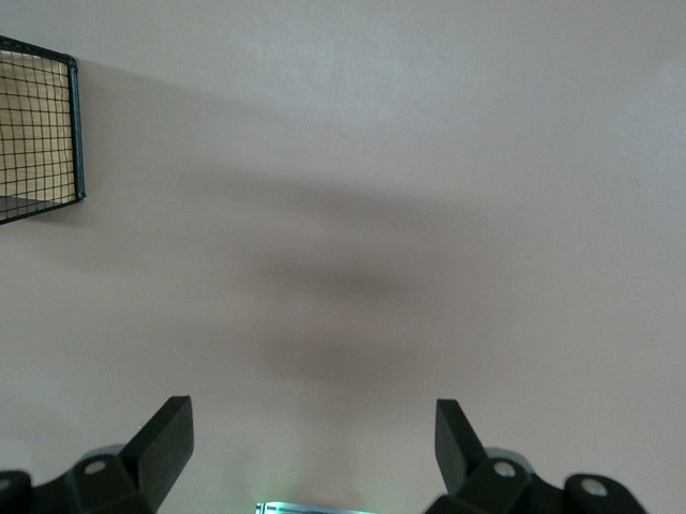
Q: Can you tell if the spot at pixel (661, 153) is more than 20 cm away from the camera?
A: yes
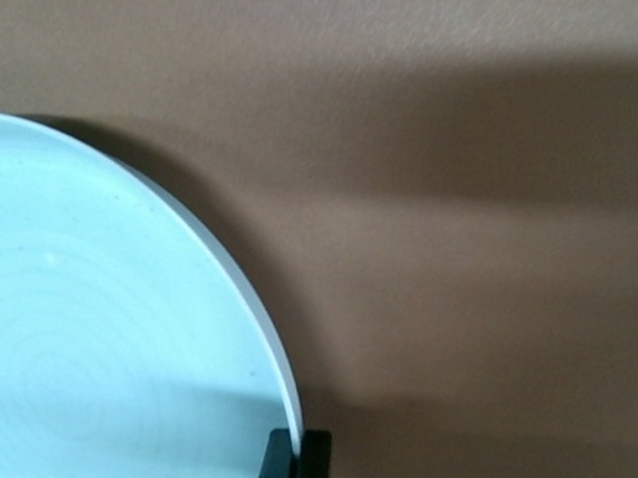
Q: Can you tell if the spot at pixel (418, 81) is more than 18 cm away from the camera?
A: no
